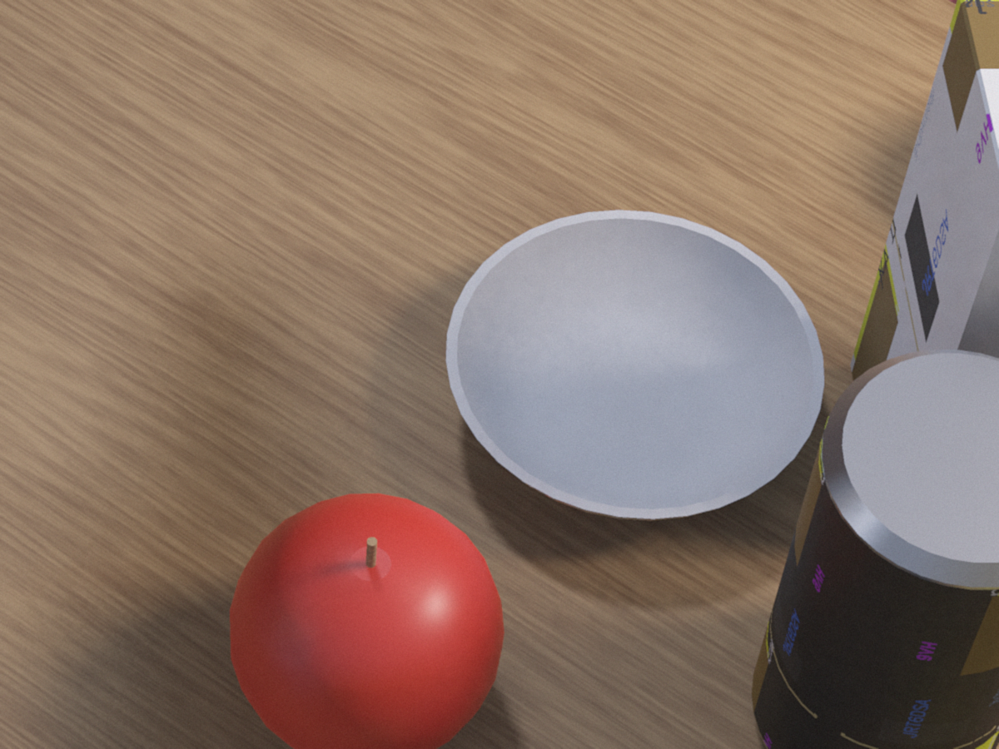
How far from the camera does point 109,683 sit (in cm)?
72.8

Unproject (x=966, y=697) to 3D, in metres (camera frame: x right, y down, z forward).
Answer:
(0.112, 0.077, 0.668)

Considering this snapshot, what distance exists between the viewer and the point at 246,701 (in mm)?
728

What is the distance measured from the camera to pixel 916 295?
72.6cm

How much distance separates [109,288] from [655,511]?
0.176m

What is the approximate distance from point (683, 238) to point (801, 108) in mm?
85

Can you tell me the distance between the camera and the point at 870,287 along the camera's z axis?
82.3 cm

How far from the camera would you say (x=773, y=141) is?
2.799 feet

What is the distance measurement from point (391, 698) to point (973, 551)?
147 mm

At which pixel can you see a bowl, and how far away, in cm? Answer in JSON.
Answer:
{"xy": [634, 364], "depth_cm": 79.5}

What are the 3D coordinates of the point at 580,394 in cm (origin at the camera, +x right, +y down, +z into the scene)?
(2.3, 0.6, 78.8)

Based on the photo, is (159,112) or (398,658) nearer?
(398,658)

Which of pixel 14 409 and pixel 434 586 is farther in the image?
pixel 14 409

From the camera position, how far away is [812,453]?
30.97 inches

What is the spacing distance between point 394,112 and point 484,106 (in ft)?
0.092

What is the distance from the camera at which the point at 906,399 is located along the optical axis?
0.649 metres

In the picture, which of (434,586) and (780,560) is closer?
(434,586)

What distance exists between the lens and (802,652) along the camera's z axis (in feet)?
2.239
